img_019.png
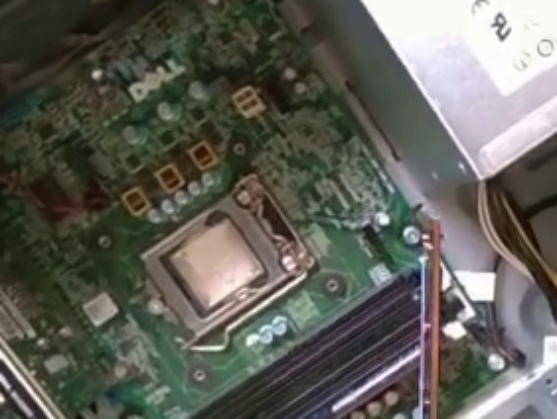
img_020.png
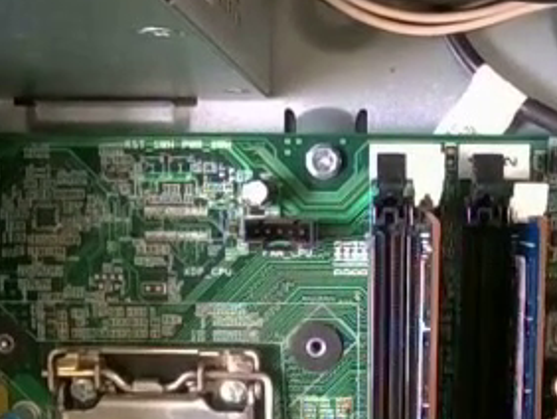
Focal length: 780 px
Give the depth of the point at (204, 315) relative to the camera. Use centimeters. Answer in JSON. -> {"answer_cm": 18.7}
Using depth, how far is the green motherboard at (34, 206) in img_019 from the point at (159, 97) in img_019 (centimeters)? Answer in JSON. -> {"answer_cm": 7.6}
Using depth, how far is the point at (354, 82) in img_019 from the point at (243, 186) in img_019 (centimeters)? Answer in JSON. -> {"answer_cm": 6.9}
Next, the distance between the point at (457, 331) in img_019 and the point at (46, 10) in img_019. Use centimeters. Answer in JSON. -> {"answer_cm": 20.7}
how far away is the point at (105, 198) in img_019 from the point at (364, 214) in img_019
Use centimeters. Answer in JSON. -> {"answer_cm": 11.7}
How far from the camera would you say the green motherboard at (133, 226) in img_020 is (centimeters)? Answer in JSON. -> {"answer_cm": 18.9}
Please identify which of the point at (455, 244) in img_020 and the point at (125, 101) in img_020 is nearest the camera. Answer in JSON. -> {"answer": "point at (455, 244) in img_020"}
